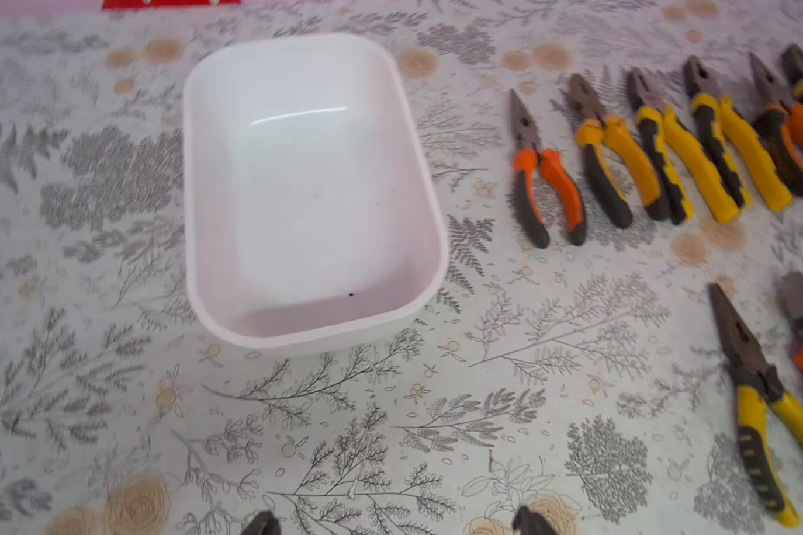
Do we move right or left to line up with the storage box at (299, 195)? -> To reach the storage box at (299, 195), the hand has to go left.
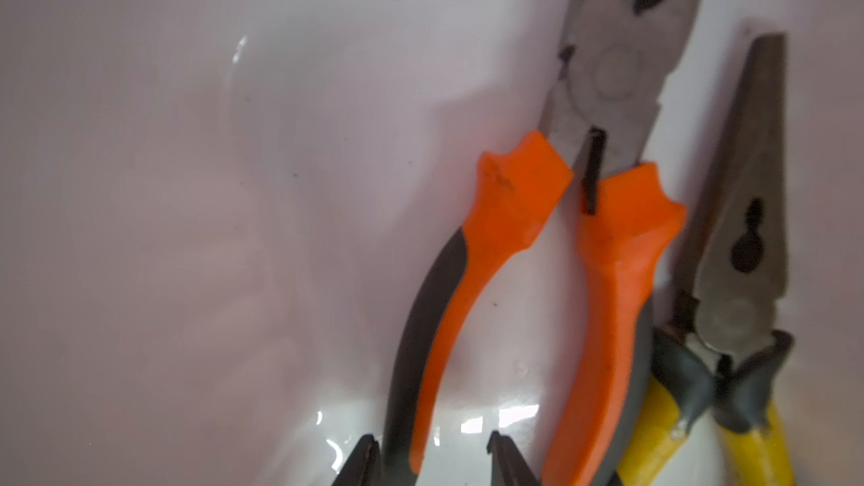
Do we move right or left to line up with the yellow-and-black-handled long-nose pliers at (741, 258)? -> To reach the yellow-and-black-handled long-nose pliers at (741, 258), the hand has to go right.
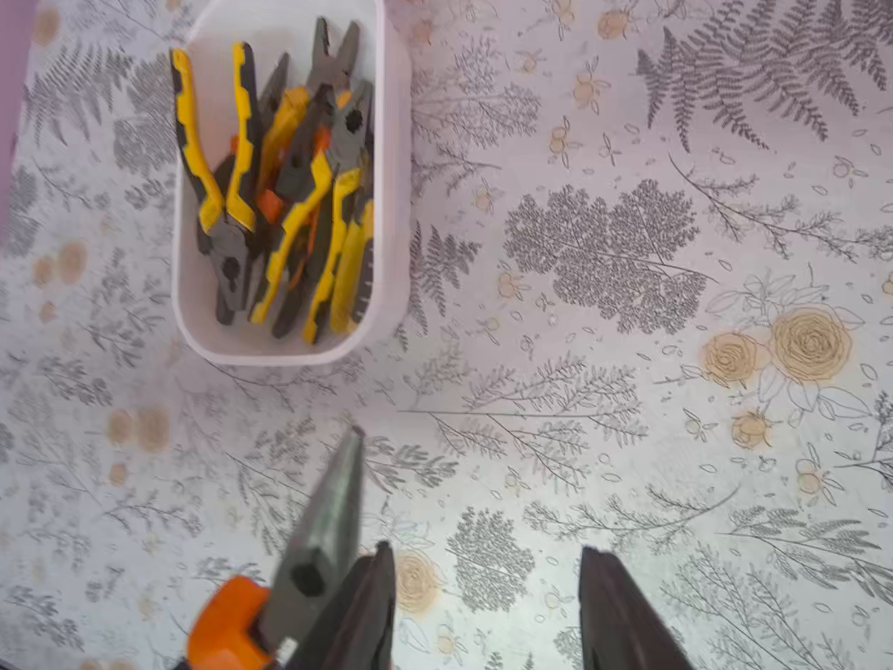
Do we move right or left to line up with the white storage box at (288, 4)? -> To reach the white storage box at (288, 4), the hand has to go left.
